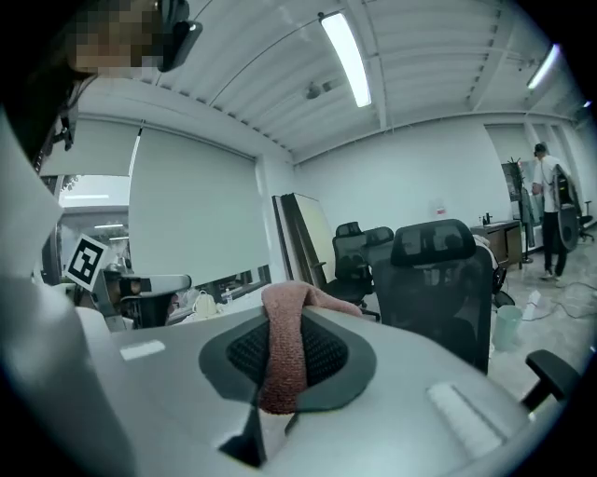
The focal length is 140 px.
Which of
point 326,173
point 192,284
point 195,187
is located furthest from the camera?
point 326,173

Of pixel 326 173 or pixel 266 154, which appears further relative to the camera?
pixel 326 173

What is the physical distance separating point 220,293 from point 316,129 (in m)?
3.09

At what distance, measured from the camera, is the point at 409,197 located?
199.9 centimetres

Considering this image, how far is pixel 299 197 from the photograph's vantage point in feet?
7.74

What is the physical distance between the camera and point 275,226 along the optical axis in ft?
7.50

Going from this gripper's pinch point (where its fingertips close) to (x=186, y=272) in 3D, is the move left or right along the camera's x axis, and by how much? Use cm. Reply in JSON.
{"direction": "left", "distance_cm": 111.7}

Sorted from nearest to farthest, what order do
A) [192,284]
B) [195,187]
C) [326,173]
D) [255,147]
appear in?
[192,284] < [195,187] < [255,147] < [326,173]

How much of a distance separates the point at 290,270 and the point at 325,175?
207.7 cm

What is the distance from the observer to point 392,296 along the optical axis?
47.9 centimetres

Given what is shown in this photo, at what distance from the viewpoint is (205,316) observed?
1243 millimetres

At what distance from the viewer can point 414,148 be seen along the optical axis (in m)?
1.83

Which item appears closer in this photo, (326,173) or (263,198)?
(263,198)

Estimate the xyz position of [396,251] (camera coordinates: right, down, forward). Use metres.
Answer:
(0.432, 0.067, 0.518)

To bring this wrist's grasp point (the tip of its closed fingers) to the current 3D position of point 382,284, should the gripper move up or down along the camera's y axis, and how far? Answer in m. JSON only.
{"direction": "down", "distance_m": 0.156}

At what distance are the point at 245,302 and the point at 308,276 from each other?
1003 millimetres

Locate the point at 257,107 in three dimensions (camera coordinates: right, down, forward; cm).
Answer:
(-52.5, -184.9, 159.8)

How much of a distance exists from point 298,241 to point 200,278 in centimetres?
145.2

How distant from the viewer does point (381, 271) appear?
0.55 metres

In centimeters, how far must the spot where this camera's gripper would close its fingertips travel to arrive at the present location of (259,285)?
230.0

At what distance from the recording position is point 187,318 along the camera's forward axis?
1.12 m

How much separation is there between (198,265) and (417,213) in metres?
3.28

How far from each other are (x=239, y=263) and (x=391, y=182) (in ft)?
9.26

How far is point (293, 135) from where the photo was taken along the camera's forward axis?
238.3 cm

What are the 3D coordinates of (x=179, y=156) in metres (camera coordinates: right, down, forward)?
(-1.409, -0.976, 1.318)

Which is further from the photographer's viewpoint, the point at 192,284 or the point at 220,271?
the point at 220,271

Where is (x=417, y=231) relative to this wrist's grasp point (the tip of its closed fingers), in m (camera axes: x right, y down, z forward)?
(0.521, -0.069, 0.375)
